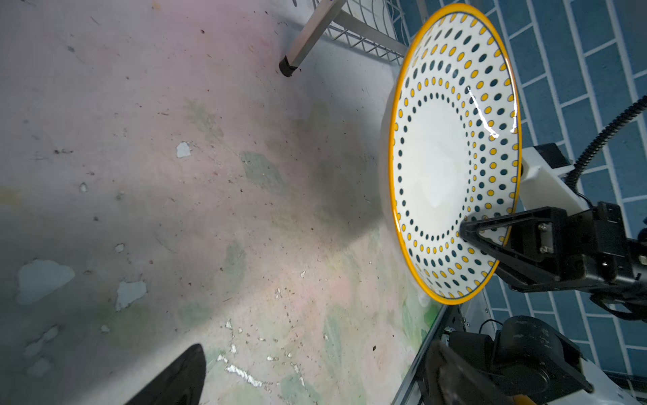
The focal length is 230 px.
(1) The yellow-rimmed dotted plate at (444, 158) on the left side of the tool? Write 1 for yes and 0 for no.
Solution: 0
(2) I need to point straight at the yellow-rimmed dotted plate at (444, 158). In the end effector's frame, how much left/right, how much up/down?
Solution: right by 12.5 cm, up by 3.6 cm
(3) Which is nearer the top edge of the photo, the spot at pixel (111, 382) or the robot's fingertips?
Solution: the robot's fingertips
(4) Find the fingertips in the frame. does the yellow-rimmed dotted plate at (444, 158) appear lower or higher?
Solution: higher
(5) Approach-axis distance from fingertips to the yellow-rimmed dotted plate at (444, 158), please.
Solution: 15.7 cm
